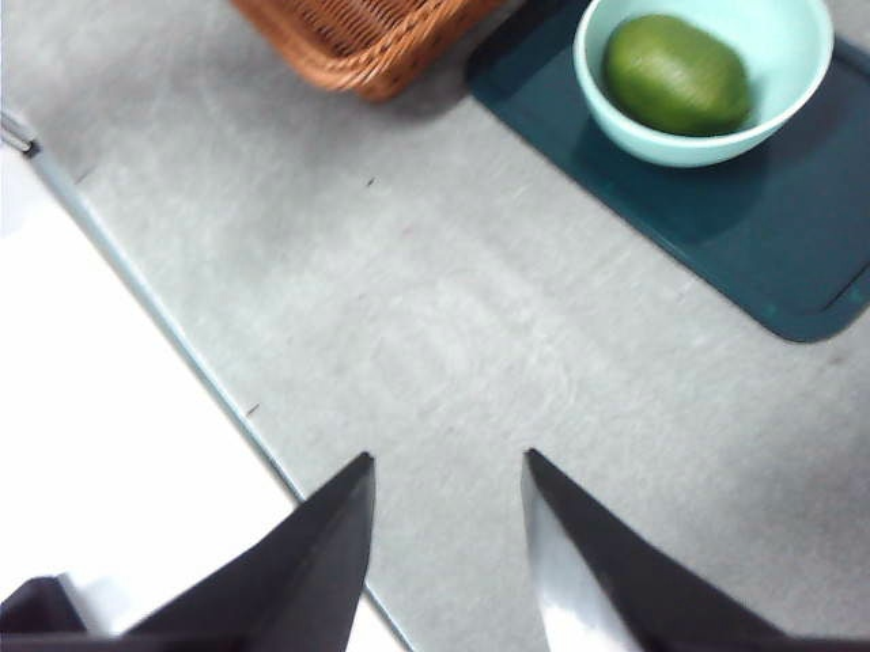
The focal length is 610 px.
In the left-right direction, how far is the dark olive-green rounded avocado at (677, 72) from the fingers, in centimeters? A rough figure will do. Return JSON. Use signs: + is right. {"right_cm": 12}
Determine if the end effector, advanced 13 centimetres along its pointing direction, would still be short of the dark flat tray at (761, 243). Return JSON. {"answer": true}
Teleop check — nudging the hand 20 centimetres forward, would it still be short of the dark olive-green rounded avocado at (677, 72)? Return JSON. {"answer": true}
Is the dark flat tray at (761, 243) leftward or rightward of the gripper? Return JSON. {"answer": "right"}
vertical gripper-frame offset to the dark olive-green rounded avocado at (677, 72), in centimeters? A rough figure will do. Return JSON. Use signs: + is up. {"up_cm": 8}
